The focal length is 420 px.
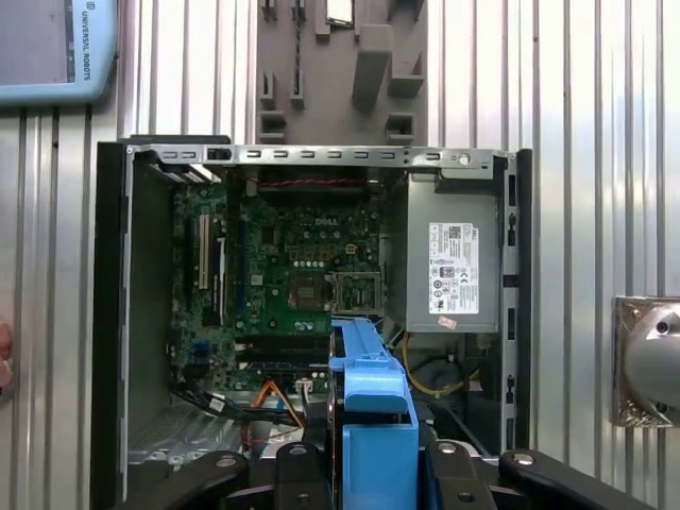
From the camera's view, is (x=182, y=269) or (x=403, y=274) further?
(x=182, y=269)

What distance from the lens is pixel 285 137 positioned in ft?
1.615

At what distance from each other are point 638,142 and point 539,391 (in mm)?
339

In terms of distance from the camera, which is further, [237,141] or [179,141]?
[237,141]

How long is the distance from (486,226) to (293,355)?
25.9cm

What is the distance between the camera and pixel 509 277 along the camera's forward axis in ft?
1.153

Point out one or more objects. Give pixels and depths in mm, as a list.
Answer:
- disk (367, 388): 125 mm

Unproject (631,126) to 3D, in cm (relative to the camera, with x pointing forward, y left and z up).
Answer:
(52.9, -37.4, 16.9)

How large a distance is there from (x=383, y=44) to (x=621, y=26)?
0.372m

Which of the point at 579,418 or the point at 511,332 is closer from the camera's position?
the point at 511,332

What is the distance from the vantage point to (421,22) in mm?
522

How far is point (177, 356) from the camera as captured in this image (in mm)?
489

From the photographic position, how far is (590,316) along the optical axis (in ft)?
1.718

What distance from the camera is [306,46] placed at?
20.31 inches

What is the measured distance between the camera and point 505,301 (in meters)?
0.351

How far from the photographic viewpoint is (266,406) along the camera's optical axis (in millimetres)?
457

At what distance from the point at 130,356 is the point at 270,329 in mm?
173

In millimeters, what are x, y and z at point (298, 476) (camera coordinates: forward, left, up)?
(99, 9, -51)
